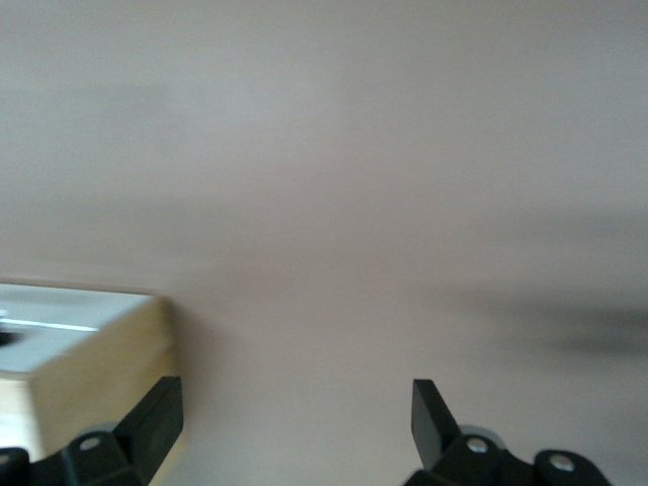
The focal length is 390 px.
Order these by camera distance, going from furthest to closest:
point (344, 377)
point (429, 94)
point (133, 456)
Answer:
point (344, 377) → point (429, 94) → point (133, 456)

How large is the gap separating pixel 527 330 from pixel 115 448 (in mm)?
438

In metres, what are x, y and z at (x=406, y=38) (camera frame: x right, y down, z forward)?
(0.080, -0.206, 0.390)

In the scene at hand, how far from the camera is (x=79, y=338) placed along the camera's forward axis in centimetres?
40.6

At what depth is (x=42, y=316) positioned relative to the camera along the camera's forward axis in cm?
46.9

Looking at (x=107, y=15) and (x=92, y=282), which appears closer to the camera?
(x=107, y=15)

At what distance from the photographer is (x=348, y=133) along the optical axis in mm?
427

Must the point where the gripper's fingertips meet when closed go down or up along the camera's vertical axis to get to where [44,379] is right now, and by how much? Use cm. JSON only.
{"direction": "down", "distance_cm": 6.6}

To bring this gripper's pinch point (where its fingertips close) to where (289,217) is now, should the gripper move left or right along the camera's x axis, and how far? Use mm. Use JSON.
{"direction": "left", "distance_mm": 34}

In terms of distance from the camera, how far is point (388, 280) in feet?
1.510

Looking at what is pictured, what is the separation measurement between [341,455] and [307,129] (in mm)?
436

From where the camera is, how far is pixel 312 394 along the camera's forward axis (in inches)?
20.70

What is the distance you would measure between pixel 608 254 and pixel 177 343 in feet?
1.773

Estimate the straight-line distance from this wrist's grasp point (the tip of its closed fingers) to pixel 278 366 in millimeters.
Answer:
381

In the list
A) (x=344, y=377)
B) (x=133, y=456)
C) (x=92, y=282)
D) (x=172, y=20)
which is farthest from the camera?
(x=92, y=282)

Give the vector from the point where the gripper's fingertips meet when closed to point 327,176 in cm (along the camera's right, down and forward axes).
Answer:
(1.2, -13.7, 28.1)

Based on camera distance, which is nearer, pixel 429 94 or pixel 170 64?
pixel 429 94

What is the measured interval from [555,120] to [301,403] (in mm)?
452

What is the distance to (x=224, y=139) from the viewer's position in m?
0.461

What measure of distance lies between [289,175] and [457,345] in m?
0.281

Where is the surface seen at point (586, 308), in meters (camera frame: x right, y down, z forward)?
(0.280, 0.068, 0.418)

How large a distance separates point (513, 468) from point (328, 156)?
14.73 inches

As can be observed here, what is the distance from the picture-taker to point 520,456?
0.478 metres

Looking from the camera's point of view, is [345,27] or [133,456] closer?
[133,456]

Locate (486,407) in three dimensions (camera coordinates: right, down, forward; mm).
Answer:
(194, 198, 473)

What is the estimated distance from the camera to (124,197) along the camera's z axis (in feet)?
1.686

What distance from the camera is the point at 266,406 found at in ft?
1.801
